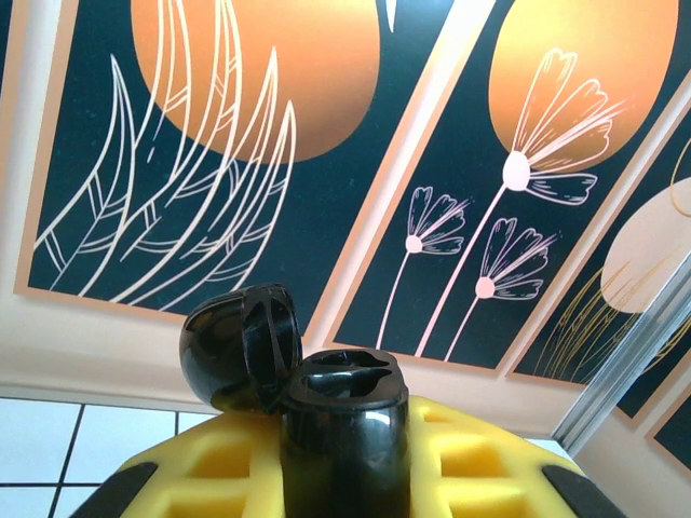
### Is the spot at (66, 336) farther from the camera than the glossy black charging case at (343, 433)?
Yes.

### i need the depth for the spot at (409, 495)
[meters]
0.06m.

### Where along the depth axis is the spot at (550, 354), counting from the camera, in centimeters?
74cm.

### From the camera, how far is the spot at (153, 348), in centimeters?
50cm.

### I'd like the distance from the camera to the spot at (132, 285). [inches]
18in.

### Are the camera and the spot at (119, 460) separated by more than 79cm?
No.

